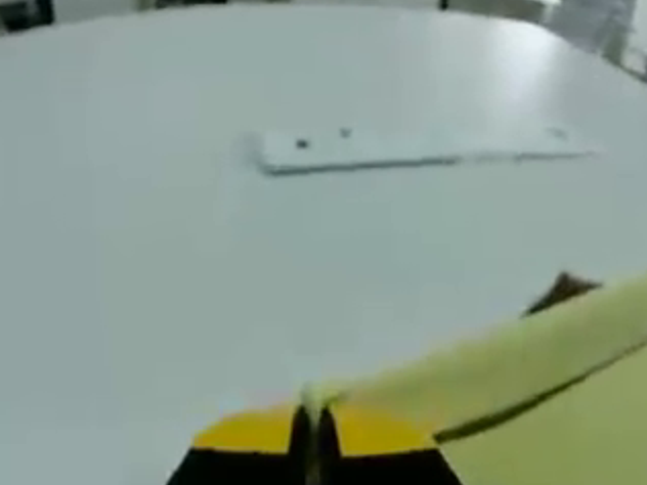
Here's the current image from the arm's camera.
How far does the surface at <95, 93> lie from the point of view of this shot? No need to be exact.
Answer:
335 millimetres
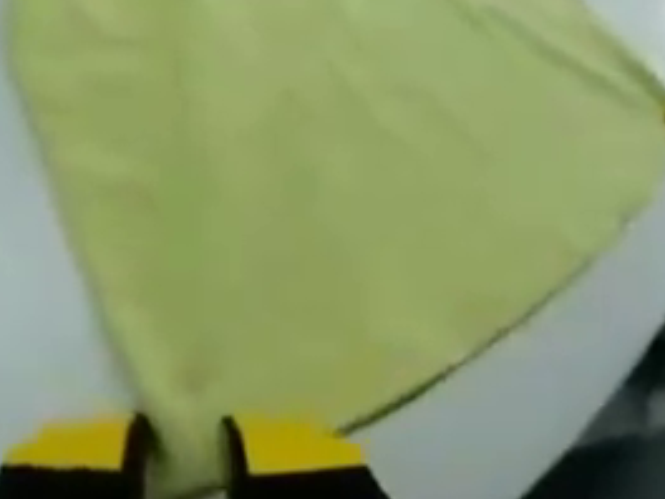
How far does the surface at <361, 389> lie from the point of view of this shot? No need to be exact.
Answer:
144 millimetres
